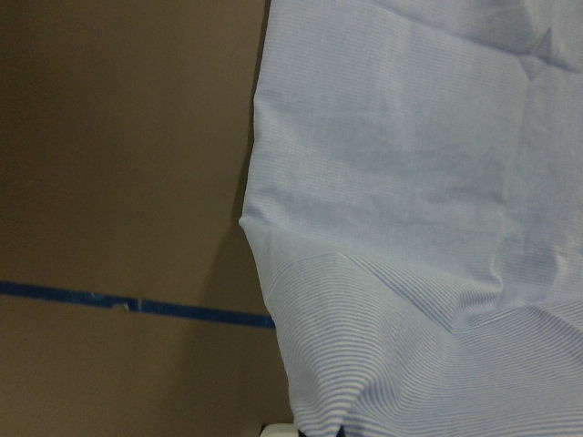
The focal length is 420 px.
Prompt: What's the distance between point (180, 113) and point (481, 119)? Measure in cm.
Response: 23.4 cm

Prompt: Tell me the distance from the viewpoint to point (194, 345). Measure in cm.
Response: 32.1 cm

Prompt: Quick check: how far is point (104, 373) from point (146, 188)? Measure in cm.
Response: 14.1 cm

